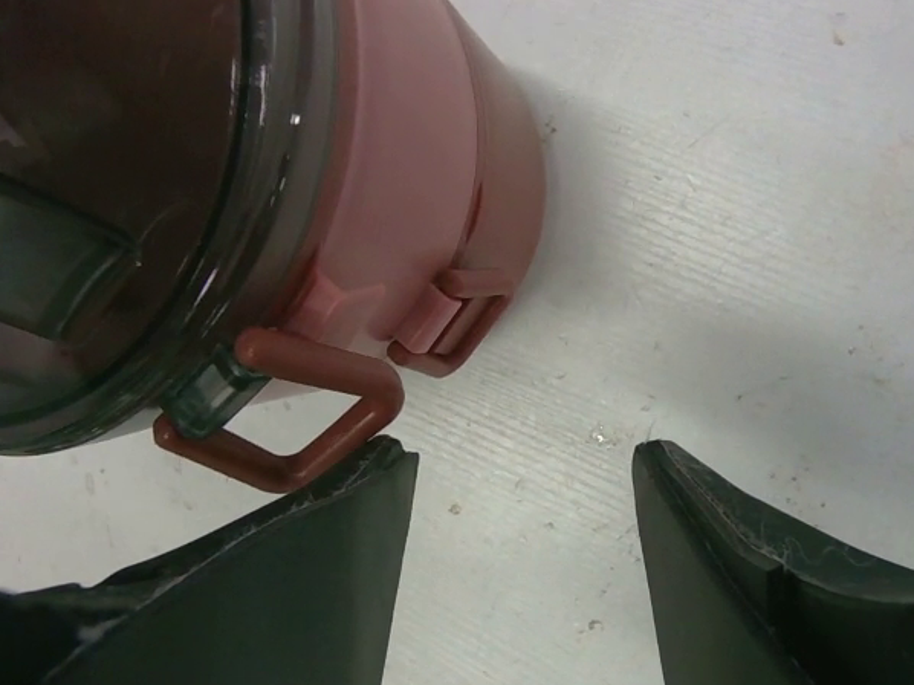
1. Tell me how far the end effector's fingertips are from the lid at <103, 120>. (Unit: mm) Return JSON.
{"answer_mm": 98}
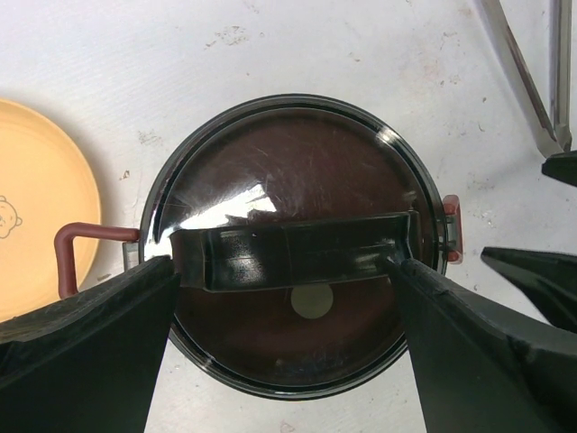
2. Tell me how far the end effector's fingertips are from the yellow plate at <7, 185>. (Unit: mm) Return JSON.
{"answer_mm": 309}
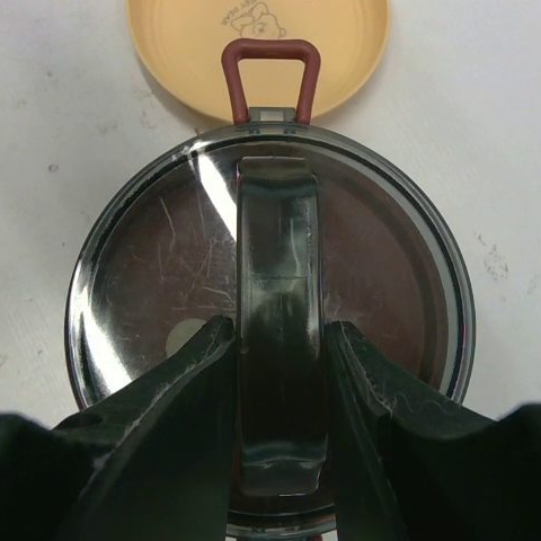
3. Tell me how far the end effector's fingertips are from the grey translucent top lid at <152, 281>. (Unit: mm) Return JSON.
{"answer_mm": 56}
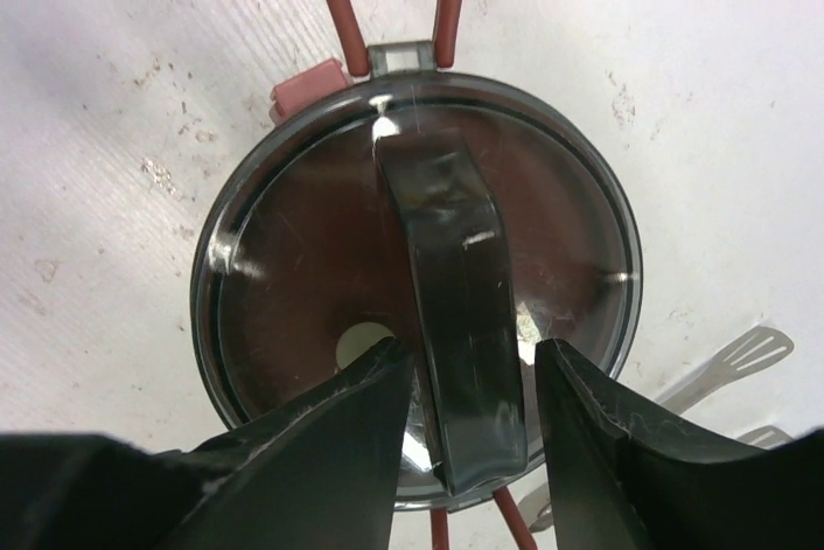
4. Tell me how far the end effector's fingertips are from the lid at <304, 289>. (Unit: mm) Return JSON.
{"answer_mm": 52}
